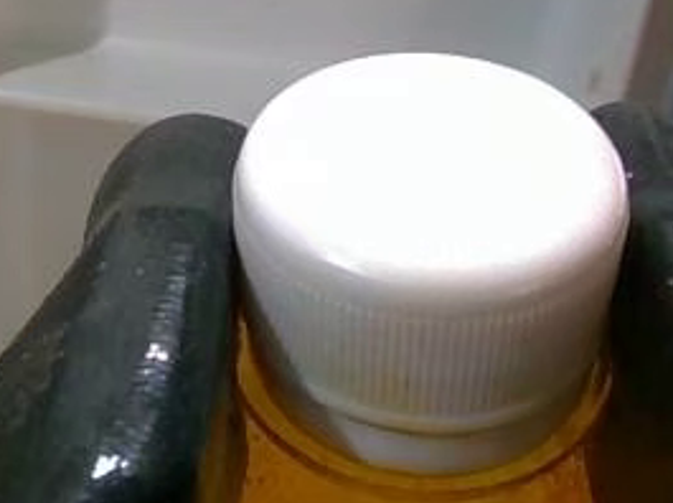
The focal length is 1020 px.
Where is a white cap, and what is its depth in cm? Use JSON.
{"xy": [433, 201], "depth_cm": 6.9}
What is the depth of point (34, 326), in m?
0.066
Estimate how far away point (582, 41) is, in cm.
49.7
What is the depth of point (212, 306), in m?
0.067
